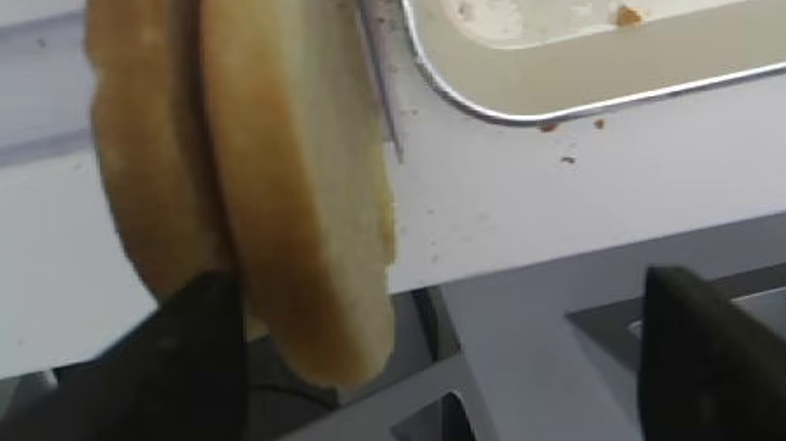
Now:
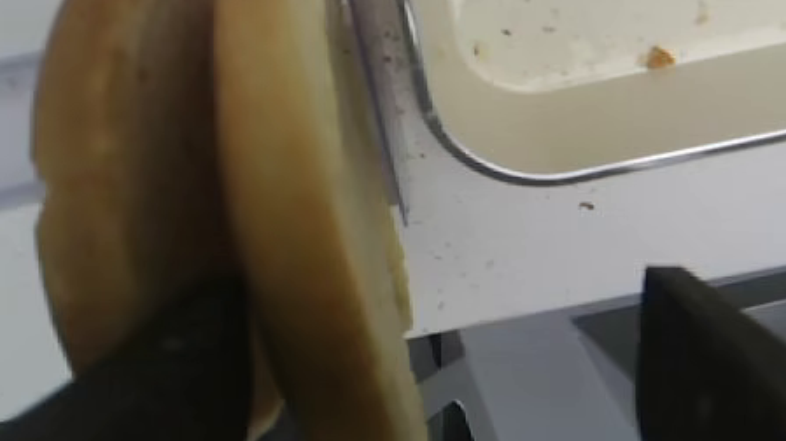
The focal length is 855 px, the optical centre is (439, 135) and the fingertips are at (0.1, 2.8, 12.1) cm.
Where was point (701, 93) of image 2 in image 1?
[666, 45]
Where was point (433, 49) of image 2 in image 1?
[421, 9]
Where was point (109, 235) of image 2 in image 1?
[159, 112]
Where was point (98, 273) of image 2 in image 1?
[148, 142]
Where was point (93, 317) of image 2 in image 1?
[145, 184]
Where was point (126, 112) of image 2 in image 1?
[166, 16]
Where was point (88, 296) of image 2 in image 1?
[139, 167]
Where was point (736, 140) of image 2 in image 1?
[702, 82]
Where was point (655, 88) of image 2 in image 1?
[624, 41]
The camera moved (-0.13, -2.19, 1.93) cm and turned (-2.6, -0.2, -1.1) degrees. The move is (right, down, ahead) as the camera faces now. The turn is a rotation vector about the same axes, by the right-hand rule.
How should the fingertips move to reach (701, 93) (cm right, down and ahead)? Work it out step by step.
Same point in image 1: (666, 45)
Lens distortion: small
Corrected for the turn = (666, 45) rotated by (2.6, 0.2, 1.1) degrees = (673, 10)
Shift in y = 10 - 93 = -83 px
Pixels from centre = 10 - 135 = -125 px
Depth = (focal length * move down - pixels from centre * move ahead) / shift = (855 * (-2.19) - (-125) * 1.93) / (-83) = (-1872.45 - (-241.25)) / (-83) = -1631.2 / (-83) = 19.7 cm
Right of the camera = (x - centre x) * depth / focal length = (701 - 439) * 19.7 / 855 = 6.0 cm
Down from the camera = (y - centre y) * depth / focal length = (93 - 135) * 19.7 / 855 = -1.0 cm
Offset = (right, down, depth) - fingertips = (6.0, -1.0, 19.7) - (0.1, 2.8, 12.1) = (5.9, -3.8, 7.6) cm
Between the fingers? no
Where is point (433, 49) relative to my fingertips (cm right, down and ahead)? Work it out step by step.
Same point in image 1: (421, 9)
Lens distortion: small
Corrected for the turn = (421, 9) rotated by (2.6, 0.2, 1.1) degrees = (427, -31)
Shift in y = -31 - 49 = -80 px
Pixels from centre = -31 - 135 = -166 px
Depth = (focal length * move down - pixels from centre * move ahead) / shift = (855 * (-2.19) - (-166) * 1.93) / (-80) = (-1872.45 - (-320.38)) / (-80) = -1552.07 / (-80) = 19.4 cm
Right of the camera = (x - centre x) * depth / focal length = (433 - 439) * 19.4 / 855 = -0.1 cm
Down from the camera = (y - centre y) * depth / focal length = (49 - 135) * 19.4 / 855 = -2.0 cm
Offset = (right, down, depth) - fingertips = (-0.1, -2.0, 19.4) - (0.1, 2.8, 12.1) = (-0.2, -4.8, 7.3) cm
Between the fingers? no
